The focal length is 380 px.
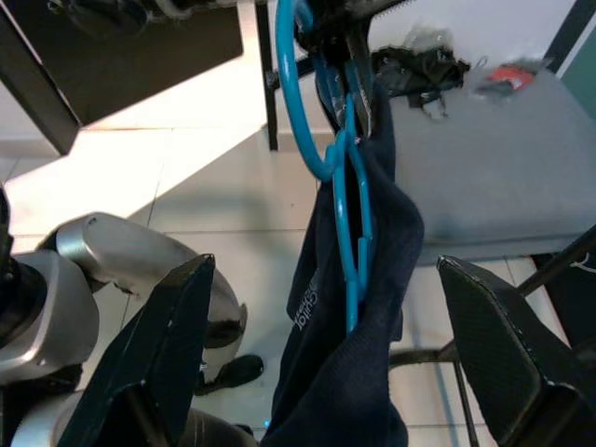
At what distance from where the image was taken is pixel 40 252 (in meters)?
0.353

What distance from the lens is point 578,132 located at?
91.6 cm

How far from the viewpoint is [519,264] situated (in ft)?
3.461

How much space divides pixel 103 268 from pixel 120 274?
0.025 metres

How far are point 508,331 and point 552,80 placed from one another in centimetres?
123.0

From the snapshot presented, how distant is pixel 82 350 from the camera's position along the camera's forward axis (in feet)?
1.143

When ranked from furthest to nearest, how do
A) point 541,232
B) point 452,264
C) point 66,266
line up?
point 541,232, point 66,266, point 452,264

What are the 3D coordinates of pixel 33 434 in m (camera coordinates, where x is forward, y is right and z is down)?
(0.288, -0.203, 0.169)

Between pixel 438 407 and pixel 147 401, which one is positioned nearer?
pixel 147 401

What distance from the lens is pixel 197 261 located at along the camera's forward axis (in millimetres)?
105

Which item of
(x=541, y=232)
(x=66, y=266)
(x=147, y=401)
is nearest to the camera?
(x=147, y=401)

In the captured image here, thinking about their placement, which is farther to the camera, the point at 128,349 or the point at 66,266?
the point at 66,266

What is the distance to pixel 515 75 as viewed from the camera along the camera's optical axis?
1027 mm

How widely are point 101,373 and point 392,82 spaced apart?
1017 mm

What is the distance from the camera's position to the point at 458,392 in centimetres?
89.9

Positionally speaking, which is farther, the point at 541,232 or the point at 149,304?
the point at 541,232

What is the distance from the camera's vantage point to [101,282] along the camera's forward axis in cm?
43.9

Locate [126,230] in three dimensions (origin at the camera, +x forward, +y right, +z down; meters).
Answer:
(0.458, -0.209, 0.018)

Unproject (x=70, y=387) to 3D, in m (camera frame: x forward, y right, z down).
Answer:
(0.336, -0.205, 0.155)

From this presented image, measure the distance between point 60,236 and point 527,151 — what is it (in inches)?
37.89

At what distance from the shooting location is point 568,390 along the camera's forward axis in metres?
0.065

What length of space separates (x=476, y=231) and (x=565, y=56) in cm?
61.7
